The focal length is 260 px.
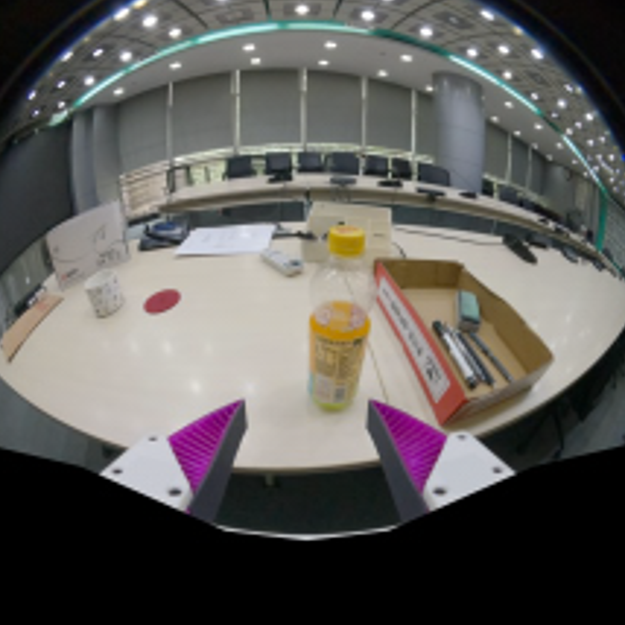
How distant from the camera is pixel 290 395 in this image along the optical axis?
12.50 inches

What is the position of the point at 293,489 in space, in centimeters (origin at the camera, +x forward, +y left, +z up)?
(79.5, 6.8, -67.1)

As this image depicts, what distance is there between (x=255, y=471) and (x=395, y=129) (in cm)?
658.0

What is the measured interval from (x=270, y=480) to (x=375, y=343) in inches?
29.38

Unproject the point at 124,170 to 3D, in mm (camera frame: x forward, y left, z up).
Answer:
(3578, 3974, 2990)

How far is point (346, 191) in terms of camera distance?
68.01 inches

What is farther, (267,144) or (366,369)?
(267,144)

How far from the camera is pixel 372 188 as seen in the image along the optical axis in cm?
175.3

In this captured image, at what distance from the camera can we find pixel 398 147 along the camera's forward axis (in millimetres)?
4898

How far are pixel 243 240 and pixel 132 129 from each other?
552.3cm

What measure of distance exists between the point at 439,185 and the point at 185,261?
11.225 feet

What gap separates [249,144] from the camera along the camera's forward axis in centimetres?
424.0

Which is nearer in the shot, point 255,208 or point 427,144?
point 255,208

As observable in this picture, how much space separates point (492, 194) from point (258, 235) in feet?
27.195

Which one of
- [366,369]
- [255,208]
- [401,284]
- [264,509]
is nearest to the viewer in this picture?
[366,369]

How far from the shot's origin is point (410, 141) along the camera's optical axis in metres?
4.843

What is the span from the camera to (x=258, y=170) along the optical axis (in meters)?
4.540

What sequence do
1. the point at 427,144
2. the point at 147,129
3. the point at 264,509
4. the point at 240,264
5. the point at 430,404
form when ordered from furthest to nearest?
the point at 427,144, the point at 147,129, the point at 264,509, the point at 240,264, the point at 430,404

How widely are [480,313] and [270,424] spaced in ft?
1.515

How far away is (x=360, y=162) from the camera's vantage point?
489.3 cm

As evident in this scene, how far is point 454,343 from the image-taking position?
37.4cm

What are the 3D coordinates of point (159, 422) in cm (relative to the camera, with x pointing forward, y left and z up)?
(26.5, 19.9, -14.4)

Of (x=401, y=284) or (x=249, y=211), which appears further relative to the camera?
(x=249, y=211)
